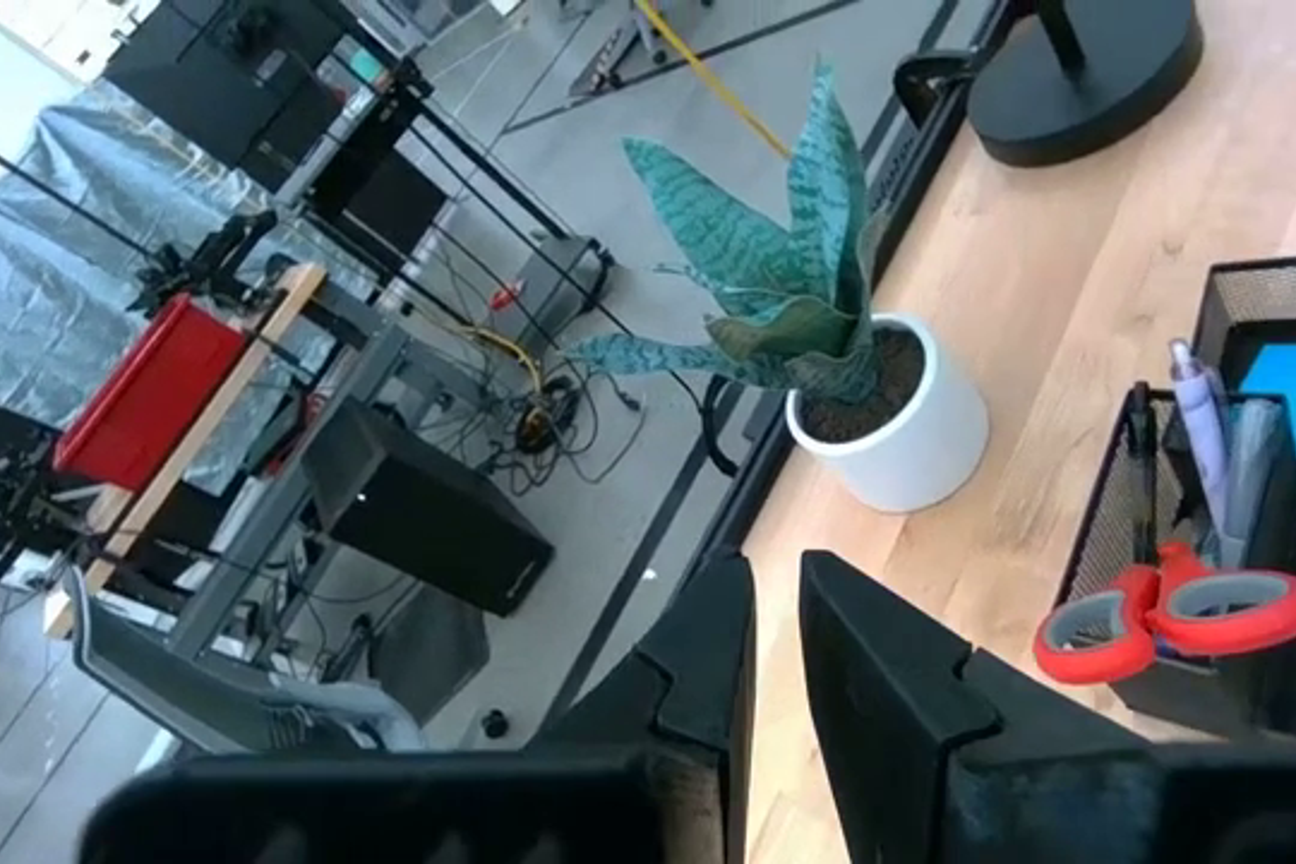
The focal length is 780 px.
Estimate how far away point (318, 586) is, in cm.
263.9
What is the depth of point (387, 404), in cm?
264.5
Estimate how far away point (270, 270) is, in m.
2.538
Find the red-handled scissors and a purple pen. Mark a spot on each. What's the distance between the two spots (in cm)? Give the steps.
Red-handled scissors: at (1222, 613), depth ≈ 21.4 cm
Purple pen: at (1189, 375), depth ≈ 27.1 cm
Difference in the image plane ≈ 7.6 cm
Depth difference = 27.1 - 21.4 = 5.7 cm
Straight-line distance = sqrt(difference in the image plane^2 + depth difference^2) = sqrt(7.6^2 + 5.7^2) = 9.5 cm
